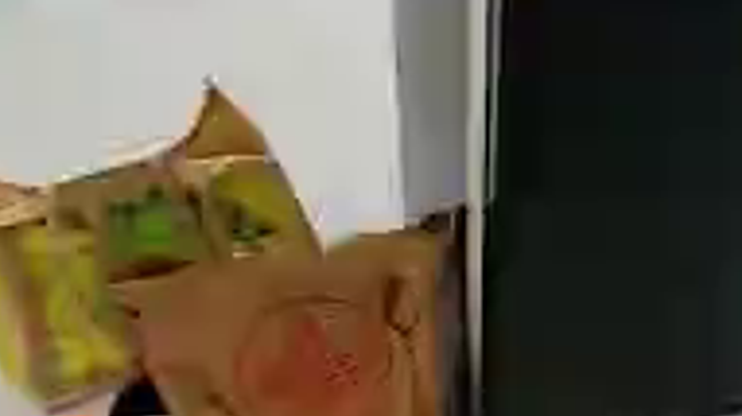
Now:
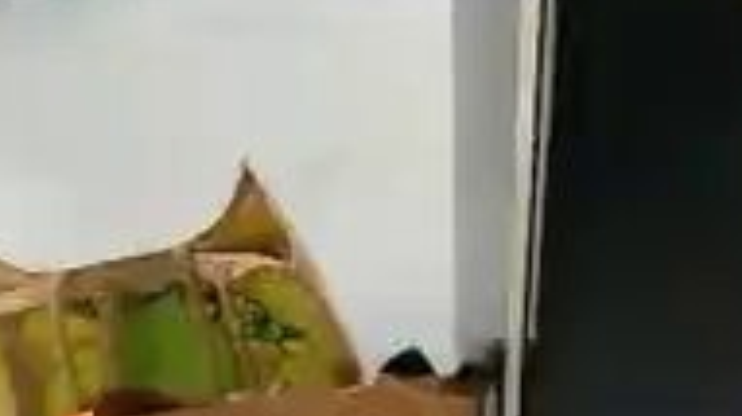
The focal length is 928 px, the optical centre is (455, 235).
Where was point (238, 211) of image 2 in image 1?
[210, 122]
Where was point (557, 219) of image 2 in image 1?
[509, 40]
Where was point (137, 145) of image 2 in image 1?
[79, 104]
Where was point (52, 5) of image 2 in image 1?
out of view
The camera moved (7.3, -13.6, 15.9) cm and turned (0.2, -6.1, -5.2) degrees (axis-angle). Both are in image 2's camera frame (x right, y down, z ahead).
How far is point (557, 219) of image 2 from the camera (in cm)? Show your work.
Match in image 1: (509, 40)
Lens distortion: small
Corrected for the turn = (509, 40) rotated by (-0.2, 6.1, 5.2) degrees = (627, 51)
Shift in y = 51 − 219 = -168 px
Pixels from centre = 51 − 235 = -184 px
Depth = (focal length × move down − pixels from centre × move ahead) ÷ shift = (928 × (-13.6) − (-184) × 15.9) ÷ (-168) = (-12620.8 − (-2925.6)) ÷ (-168) = -9695.2 ÷ (-168) = 57.7 cm
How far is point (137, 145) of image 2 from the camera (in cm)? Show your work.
Match in image 1: (79, 104)
Lens distortion: small
Corrected for the turn = (79, 104) rotated by (-0.2, 6.1, 5.2) degrees = (202, 84)
Shift in x = 202 − 137 = 65 px
Pixels from centre = 202 − 455 = -253 px
Depth = (focal length × move right − pixels from centre × move ahead) ÷ shift = (928 × 7.3 − (-253) × 15.9) ÷ 65 = (6774.4 − (-4022.7)) ÷ 65 = 10797.1 ÷ 65 = 166.1 cm
